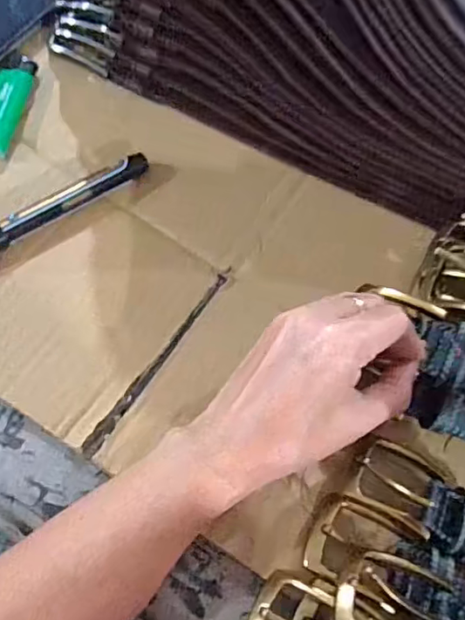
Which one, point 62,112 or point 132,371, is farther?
point 62,112

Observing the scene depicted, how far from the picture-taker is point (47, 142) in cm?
39.4

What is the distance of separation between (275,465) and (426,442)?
0.435 feet

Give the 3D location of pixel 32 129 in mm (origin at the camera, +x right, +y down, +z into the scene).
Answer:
(-139, -124, 395)

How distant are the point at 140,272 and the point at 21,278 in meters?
0.07

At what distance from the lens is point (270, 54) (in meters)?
0.38

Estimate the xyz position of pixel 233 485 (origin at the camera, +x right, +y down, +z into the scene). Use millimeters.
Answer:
(0, 83, 258)

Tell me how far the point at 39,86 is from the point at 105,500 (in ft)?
0.98

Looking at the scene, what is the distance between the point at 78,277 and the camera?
350mm

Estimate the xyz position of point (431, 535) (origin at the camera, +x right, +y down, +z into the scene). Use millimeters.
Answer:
(109, 124, 305)

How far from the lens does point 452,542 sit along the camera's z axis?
0.30 m

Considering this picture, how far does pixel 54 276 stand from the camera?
346 mm

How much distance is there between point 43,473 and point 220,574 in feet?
0.37

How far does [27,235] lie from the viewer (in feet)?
1.15

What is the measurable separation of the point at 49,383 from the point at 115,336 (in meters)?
0.05

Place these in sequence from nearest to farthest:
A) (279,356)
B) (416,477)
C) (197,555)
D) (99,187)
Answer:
(279,356) → (197,555) → (416,477) → (99,187)

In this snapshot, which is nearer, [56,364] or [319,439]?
[319,439]

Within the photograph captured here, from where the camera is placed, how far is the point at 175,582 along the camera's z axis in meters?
0.28

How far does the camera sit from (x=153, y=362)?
33.6 centimetres

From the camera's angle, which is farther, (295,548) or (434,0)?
(434,0)

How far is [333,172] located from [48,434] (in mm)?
268

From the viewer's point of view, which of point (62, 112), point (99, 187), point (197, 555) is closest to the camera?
point (197, 555)

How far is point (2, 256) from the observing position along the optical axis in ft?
1.13
